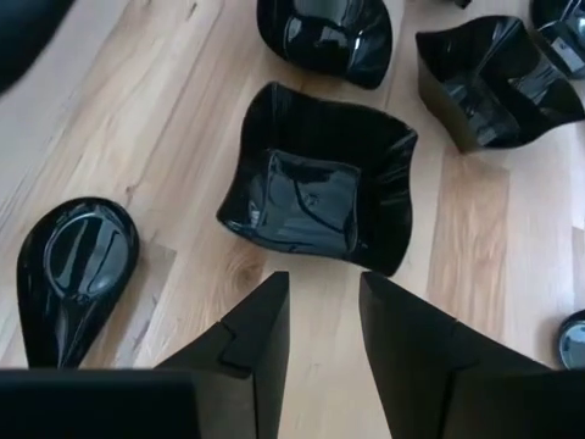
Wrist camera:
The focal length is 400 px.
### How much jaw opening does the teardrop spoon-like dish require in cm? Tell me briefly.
The teardrop spoon-like dish is roughly 4.7 centimetres across.

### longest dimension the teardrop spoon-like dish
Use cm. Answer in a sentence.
In the real world, the longest dimension of the teardrop spoon-like dish is about 7.7 centimetres.

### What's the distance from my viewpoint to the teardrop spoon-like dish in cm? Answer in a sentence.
From the lens, the teardrop spoon-like dish is about 17.7 centimetres away.

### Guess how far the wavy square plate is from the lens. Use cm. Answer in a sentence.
Measured from the camera, the wavy square plate is 22.4 centimetres away.

